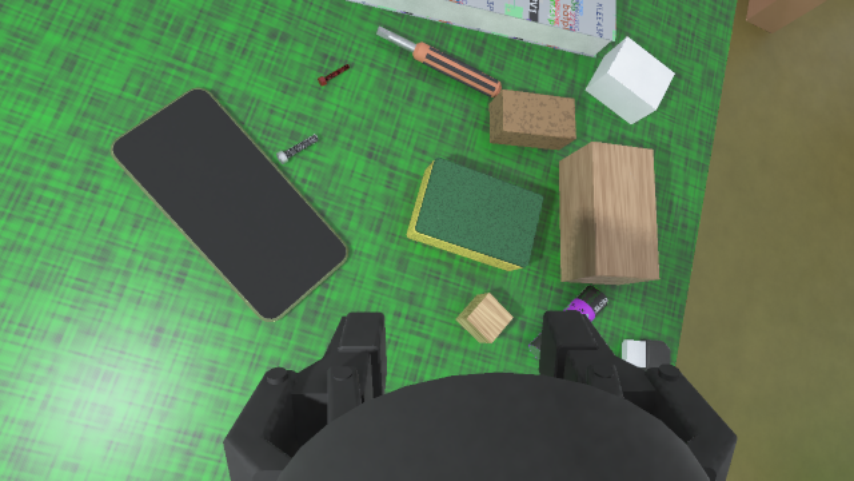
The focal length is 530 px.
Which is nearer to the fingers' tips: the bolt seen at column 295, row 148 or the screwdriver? the bolt
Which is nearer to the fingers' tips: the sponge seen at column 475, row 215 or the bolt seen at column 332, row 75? the sponge
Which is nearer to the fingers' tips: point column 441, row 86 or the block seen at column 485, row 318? the block seen at column 485, row 318
